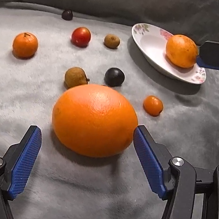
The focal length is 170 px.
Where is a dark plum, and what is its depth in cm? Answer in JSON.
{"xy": [114, 77], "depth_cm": 22.4}
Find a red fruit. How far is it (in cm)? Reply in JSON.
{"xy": [81, 36], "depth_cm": 26.4}
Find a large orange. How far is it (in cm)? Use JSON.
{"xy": [94, 120], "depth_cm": 12.3}
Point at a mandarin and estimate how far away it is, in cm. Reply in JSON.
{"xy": [25, 45], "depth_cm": 21.2}
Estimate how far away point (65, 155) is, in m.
0.148
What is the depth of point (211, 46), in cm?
10.2
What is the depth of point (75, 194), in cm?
12.5
